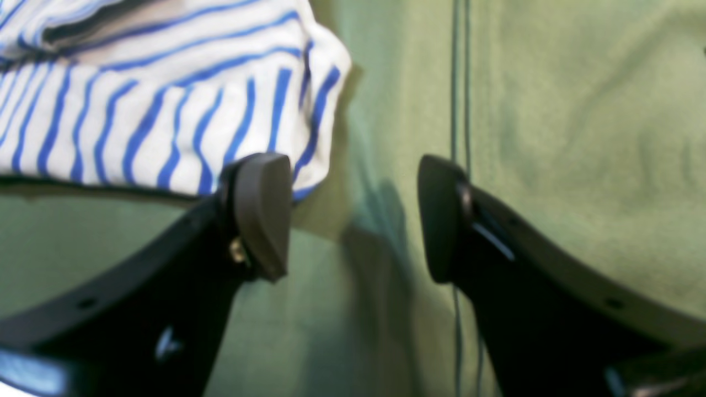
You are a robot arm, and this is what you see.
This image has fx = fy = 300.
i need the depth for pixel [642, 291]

126 millimeters

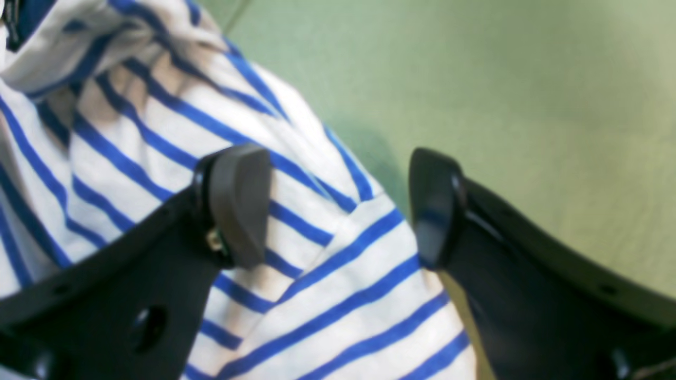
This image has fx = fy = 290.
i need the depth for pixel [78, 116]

128 millimeters

